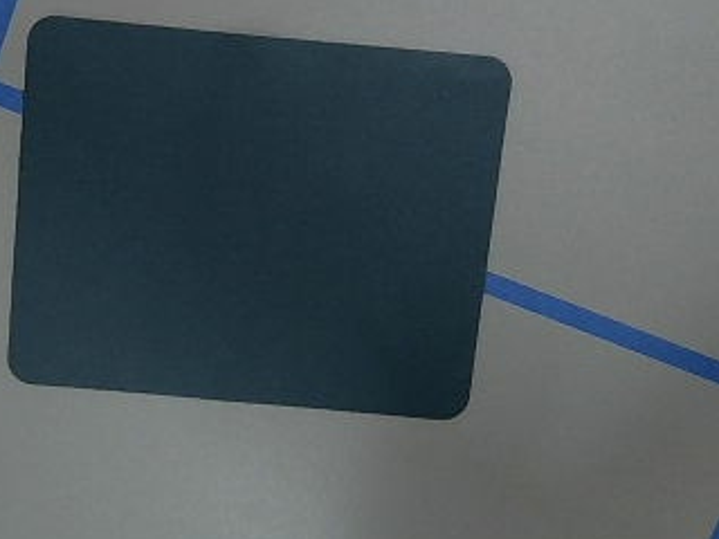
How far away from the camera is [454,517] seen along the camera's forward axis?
50.2 centimetres

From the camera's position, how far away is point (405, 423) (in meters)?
0.488

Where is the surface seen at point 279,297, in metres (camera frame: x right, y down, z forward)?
(-0.036, 0.013, 0.465)

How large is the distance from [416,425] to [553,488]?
71 millimetres

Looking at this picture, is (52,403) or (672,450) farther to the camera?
(672,450)

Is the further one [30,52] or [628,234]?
[628,234]

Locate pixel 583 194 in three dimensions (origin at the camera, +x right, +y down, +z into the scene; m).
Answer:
(0.097, -0.034, 0.473)

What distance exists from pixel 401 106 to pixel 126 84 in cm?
11.9

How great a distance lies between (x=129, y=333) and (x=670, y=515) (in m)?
0.265

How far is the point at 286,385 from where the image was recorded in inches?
18.72

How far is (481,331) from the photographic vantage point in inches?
18.98

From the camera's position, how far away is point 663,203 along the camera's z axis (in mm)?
479

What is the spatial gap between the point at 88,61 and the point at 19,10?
37 millimetres

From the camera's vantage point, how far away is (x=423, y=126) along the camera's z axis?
1.495 ft

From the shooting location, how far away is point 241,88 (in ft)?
1.445

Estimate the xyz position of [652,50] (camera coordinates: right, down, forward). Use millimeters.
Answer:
(125, -95, 462)

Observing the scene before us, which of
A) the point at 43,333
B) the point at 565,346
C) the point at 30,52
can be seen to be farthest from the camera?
the point at 565,346

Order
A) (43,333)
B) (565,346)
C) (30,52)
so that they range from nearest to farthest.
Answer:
(30,52) → (43,333) → (565,346)

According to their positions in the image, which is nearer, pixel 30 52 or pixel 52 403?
pixel 30 52

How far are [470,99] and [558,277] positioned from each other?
0.295 ft

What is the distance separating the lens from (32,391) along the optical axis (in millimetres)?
460

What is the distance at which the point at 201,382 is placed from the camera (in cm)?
47.0

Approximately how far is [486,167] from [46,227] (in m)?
0.195
